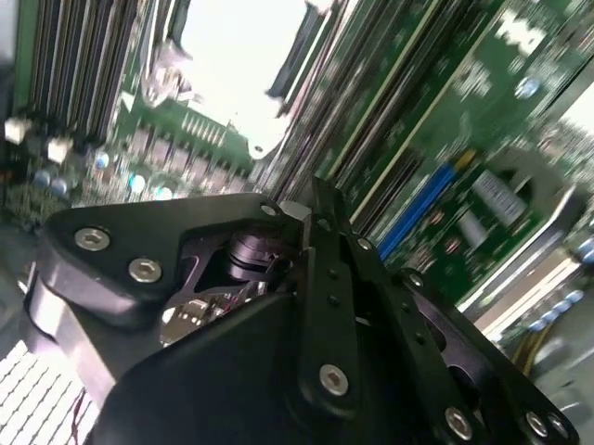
Could you estimate how far pixel x=315, y=79 is from the camera?
16.3 centimetres.
If you measured straight from pixel x=457, y=105 to pixel x=290, y=410 with a ruler, what would you get?
15.5 centimetres.
What is the distance between the camera and pixel x=219, y=257?
11.0 centimetres.
Is it pixel x=363, y=57 or pixel x=143, y=237 that's closer to the camera?
Pixel x=143, y=237.
Check which of pixel x=304, y=263 and pixel x=290, y=410 is farther from the camera.
Pixel x=304, y=263.
